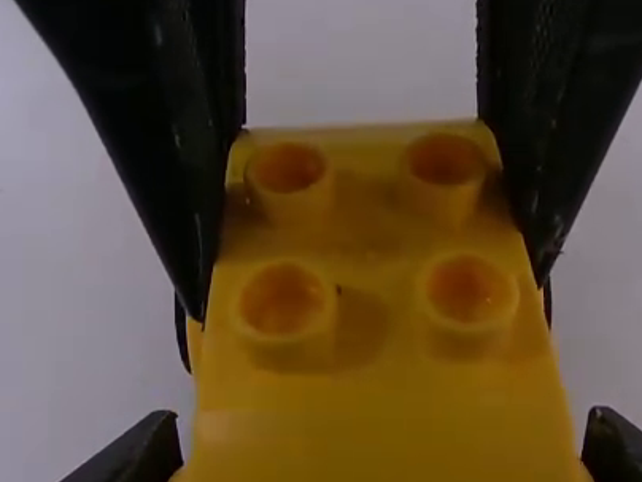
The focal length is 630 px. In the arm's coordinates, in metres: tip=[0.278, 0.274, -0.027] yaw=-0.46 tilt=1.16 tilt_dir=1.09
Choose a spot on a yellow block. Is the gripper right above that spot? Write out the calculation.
Yellow block: pixel (371, 304)
Spot straight below the gripper: (384, 444)
Gap right in the image ≈ -0.002 m
Gap up in the image ≈ -0.002 m
Image right, in the arm's axes = (cos(yaw), sin(yaw)) = (cos(-0.46), sin(-0.46)) = (0.896, -0.444)
Image up, in the arm's axes = (-sin(yaw), cos(yaw)) = (0.444, 0.896)
Move = gap right × image right + gap up × image up = -0.002 × (0.896, -0.444) + (-0.002) × (0.444, 0.896) = (-0.003, -0.001) m
Goal = tip + move = (0.278, 0.274) + (-0.003, -0.001) = (0.275, 0.273) m
Distance to move = √((-0.003)² + (-0.001)²) = 0.003 m
Lined up (within 0.02 m)? 0.003 < 0.02, so yes
